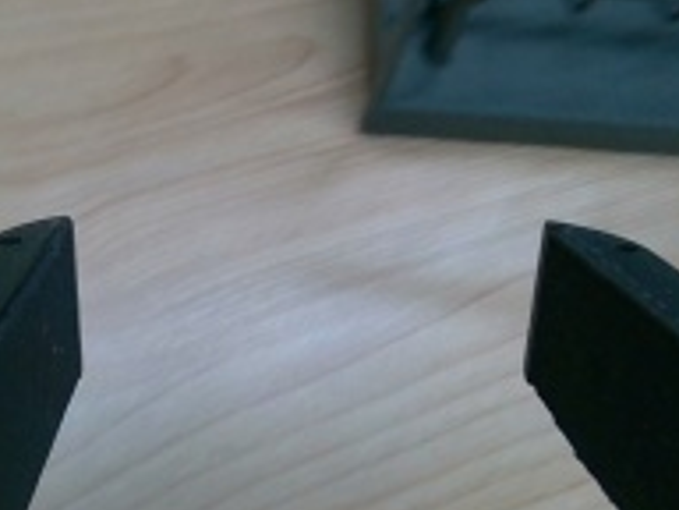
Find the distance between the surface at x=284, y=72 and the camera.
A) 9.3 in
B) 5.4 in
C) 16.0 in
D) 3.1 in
A) 9.3 in
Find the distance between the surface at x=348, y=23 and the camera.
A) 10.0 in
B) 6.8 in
A) 10.0 in
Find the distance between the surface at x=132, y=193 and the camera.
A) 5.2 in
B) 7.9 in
B) 7.9 in
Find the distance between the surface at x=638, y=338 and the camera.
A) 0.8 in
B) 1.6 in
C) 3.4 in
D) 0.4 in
C) 3.4 in
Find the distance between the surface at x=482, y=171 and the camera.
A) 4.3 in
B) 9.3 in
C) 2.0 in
B) 9.3 in
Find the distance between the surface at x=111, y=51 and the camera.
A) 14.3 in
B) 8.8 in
B) 8.8 in
